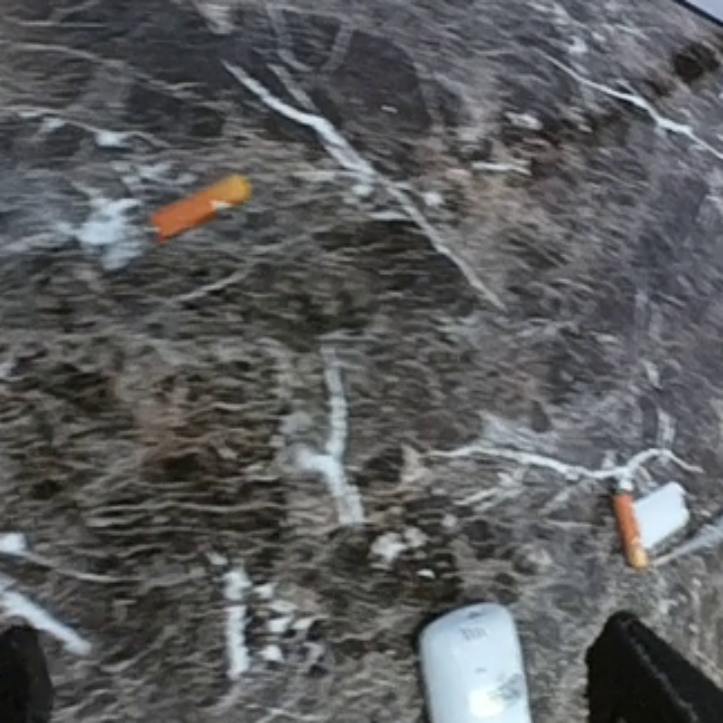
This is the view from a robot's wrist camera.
<question>Pushing the orange battery @ (226, 193) rightward: does that bring it nearer the image centre?
A) no B) yes</question>
<answer>B) yes</answer>
<question>In the camera image, which side of the white remote, right or left, is the one farther from the gripper?
A) left B) right</question>
<answer>B) right</answer>
<question>Splitting the image down the middle, would the left piece hold more or less of the orange battery @ (226, 193) than the right piece?
A) more B) less</question>
<answer>A) more</answer>
